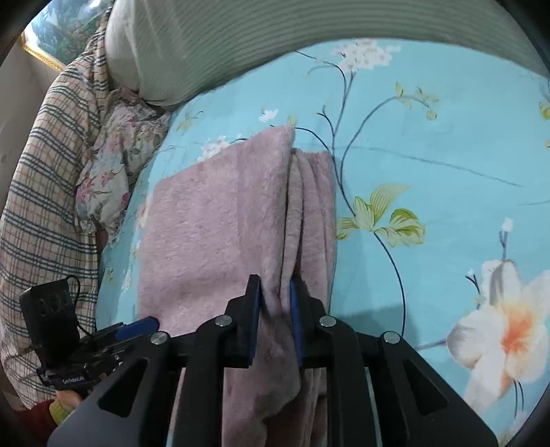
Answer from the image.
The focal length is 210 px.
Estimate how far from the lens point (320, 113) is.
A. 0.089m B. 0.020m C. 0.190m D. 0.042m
C. 0.190m
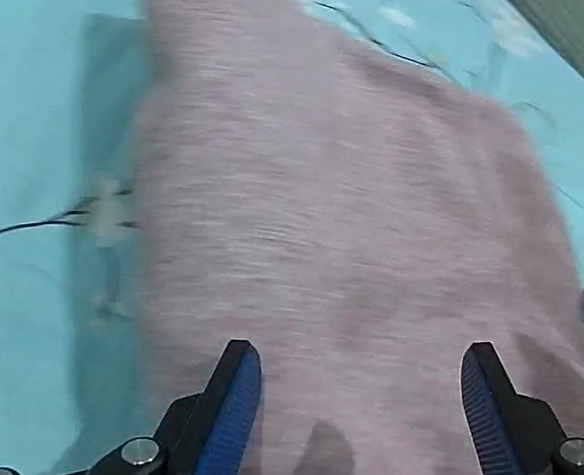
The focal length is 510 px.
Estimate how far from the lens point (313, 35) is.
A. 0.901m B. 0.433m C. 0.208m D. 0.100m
C. 0.208m
